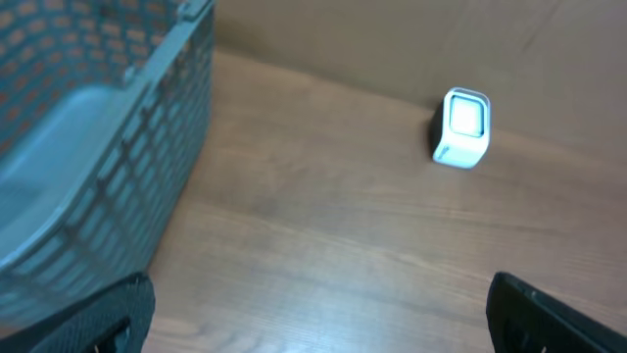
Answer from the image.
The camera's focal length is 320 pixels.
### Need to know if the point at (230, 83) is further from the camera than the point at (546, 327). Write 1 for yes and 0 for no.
1

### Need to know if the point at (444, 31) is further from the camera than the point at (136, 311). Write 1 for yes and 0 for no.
1

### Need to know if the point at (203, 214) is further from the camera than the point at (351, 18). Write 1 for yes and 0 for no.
0

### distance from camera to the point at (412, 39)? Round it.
Roughly 62cm

